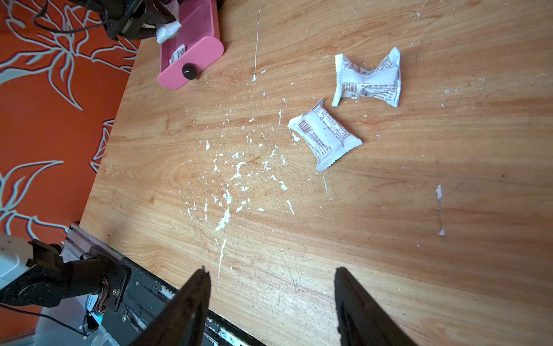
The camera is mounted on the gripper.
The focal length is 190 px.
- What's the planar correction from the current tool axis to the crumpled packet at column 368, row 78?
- right by 0.102 m and up by 0.077 m
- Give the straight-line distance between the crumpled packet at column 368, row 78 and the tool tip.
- 0.207 m
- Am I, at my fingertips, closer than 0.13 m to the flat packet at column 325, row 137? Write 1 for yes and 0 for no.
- 0
